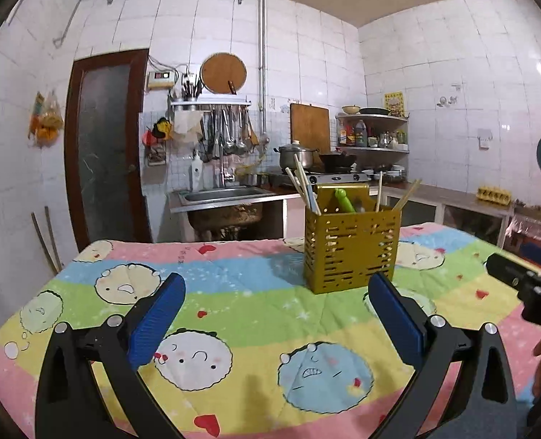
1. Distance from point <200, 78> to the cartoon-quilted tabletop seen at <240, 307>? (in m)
1.633 m.
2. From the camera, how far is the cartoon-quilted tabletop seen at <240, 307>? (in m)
0.304 m.
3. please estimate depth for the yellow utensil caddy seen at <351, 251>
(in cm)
32.5 cm.
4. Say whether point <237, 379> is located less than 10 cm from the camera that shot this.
No.
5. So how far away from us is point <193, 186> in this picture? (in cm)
149.5 cm.
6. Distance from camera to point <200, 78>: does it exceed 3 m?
No.
